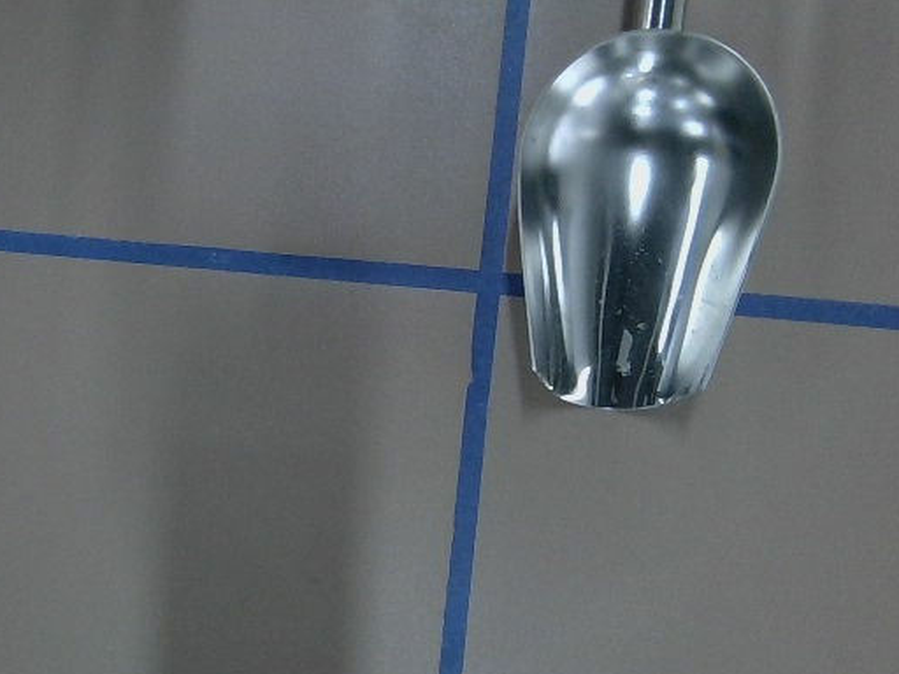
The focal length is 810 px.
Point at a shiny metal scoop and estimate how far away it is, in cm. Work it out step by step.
Pixel: (643, 225)
Endpoints: (518, 176), (775, 176)
Span in pixels = 775 - 518 = 257 px
True span ~ 9.6 cm
Depth = focal length * true span / span in pixels = 810 * 9.6 / 257 = 30.3 cm
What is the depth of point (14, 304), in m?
0.38
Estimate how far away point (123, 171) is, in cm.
37.4
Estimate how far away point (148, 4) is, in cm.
37.6
